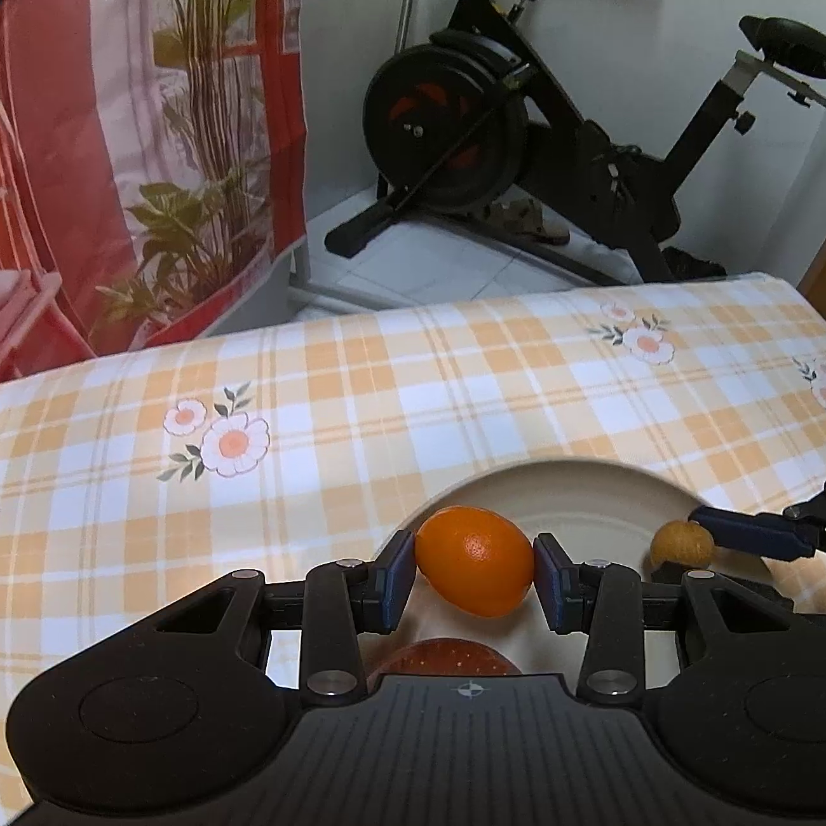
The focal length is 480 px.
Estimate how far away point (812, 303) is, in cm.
59.8
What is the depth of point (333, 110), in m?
1.045
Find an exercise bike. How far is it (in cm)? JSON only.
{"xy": [450, 133], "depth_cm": 98.7}
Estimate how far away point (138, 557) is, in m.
0.180
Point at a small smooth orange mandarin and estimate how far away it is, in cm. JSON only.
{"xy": [475, 557], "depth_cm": 14.1}
